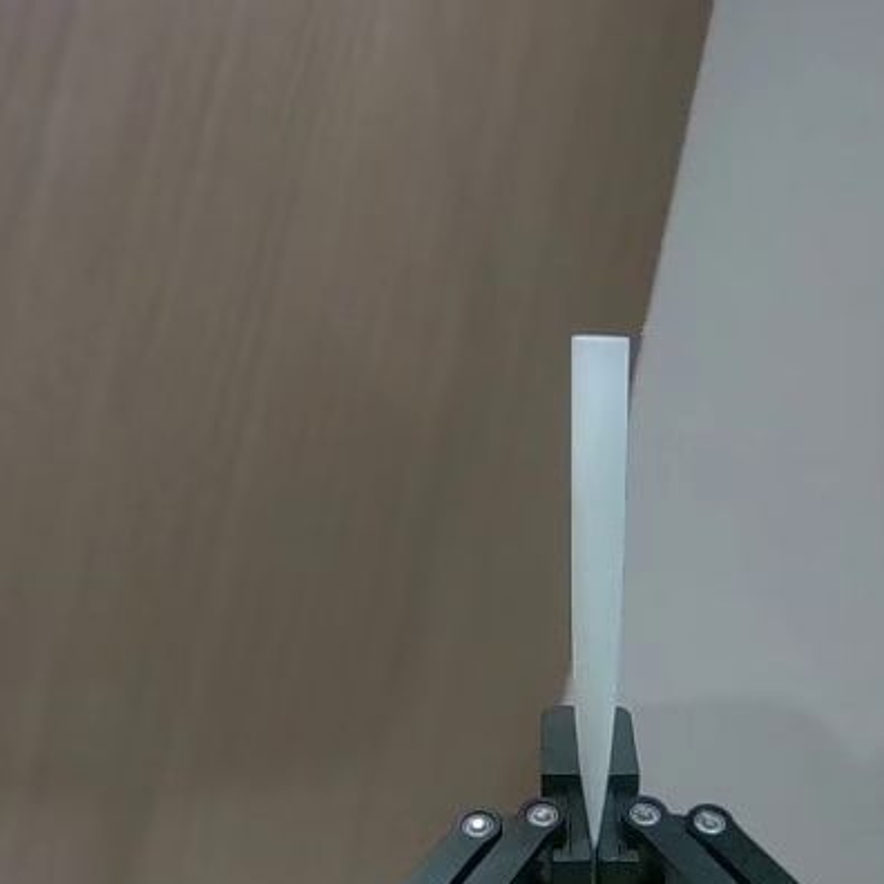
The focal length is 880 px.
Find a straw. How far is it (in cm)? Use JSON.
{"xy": [599, 561], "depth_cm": 14.6}
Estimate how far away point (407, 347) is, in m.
0.509
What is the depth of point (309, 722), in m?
0.511
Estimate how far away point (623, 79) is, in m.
0.671
